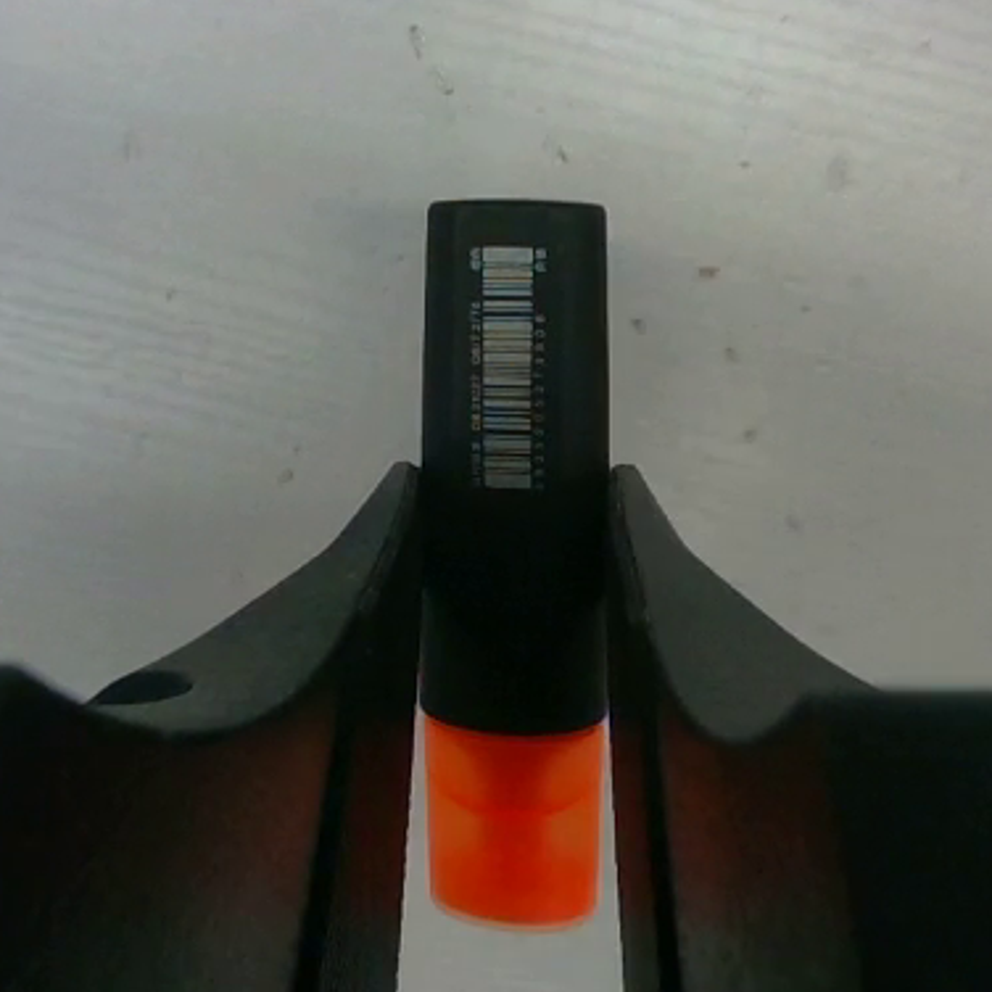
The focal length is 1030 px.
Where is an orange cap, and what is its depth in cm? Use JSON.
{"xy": [510, 827], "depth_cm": 14.0}
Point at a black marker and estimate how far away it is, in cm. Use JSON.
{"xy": [515, 394], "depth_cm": 13.5}
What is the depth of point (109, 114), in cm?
17.1
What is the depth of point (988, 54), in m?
0.183
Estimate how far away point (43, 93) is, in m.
0.169
